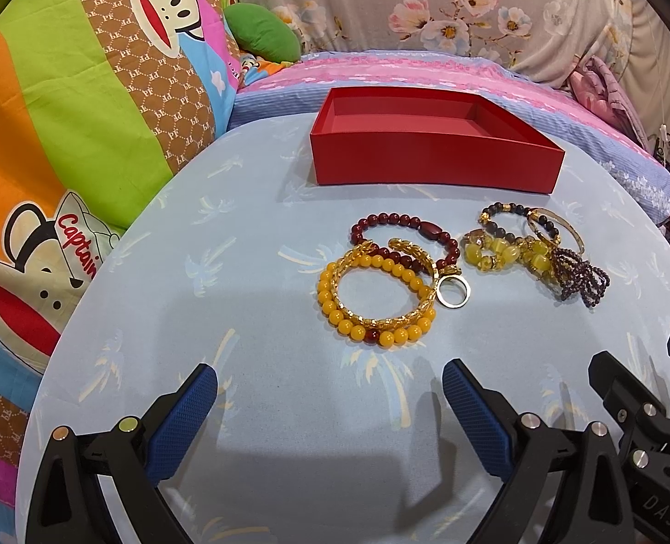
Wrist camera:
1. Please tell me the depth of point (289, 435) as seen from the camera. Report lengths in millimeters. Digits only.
108
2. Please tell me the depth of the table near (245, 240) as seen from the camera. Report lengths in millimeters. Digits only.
200
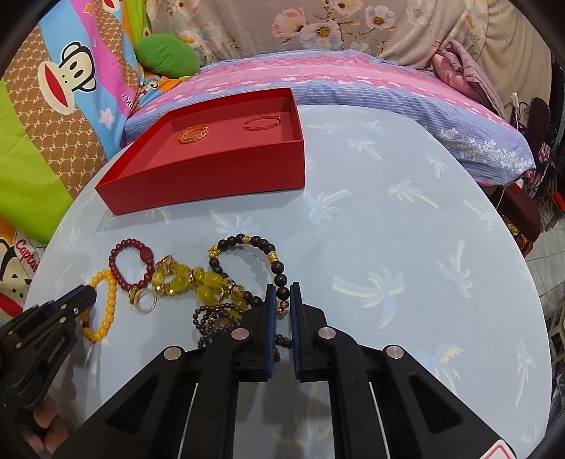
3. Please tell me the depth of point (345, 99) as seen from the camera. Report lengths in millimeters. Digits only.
380
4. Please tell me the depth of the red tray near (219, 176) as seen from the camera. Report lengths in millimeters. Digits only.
187
